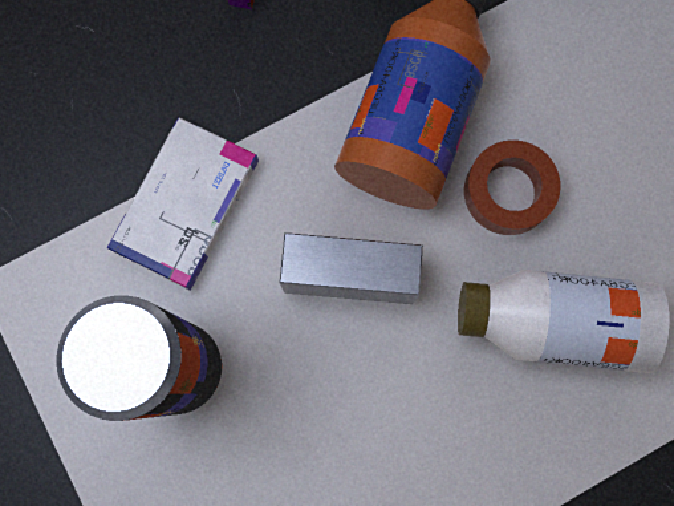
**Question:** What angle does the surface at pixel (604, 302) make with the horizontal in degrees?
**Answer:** 19

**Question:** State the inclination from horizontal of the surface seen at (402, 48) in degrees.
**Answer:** 36

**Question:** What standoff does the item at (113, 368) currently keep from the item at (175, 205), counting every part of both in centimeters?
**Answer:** 2

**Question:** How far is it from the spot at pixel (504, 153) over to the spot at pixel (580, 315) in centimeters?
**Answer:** 11

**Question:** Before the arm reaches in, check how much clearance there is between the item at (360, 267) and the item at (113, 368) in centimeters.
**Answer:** 5

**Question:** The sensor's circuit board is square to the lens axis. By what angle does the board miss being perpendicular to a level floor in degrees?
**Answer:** 80

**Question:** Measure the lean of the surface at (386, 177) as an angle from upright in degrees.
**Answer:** 1

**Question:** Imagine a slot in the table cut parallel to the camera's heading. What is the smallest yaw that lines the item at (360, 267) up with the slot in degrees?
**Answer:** 85

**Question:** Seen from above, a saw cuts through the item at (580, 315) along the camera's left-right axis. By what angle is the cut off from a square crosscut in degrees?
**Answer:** 84

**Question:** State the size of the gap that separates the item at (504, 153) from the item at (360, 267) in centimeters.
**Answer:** 4

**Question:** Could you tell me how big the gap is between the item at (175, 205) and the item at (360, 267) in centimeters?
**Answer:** 4

